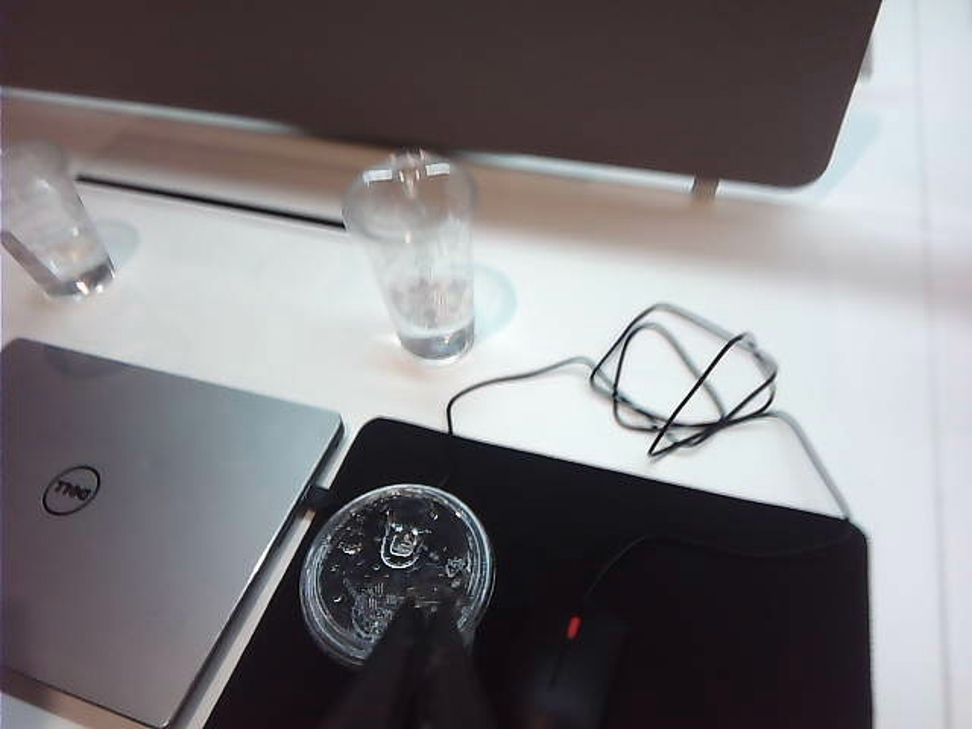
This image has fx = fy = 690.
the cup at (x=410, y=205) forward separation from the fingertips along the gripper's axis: 0.400 metres
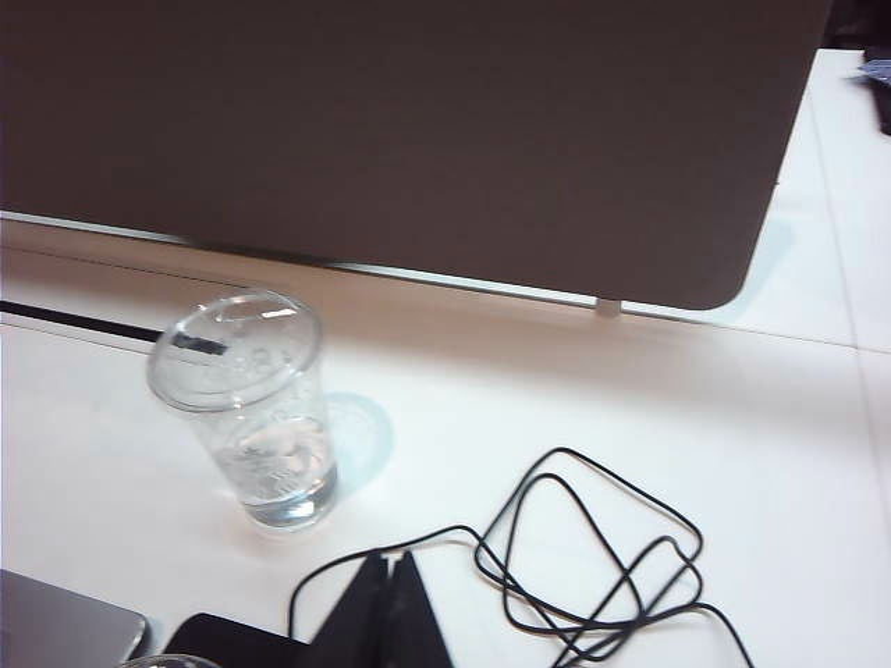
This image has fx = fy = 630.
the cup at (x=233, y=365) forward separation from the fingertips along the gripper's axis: 0.219 metres
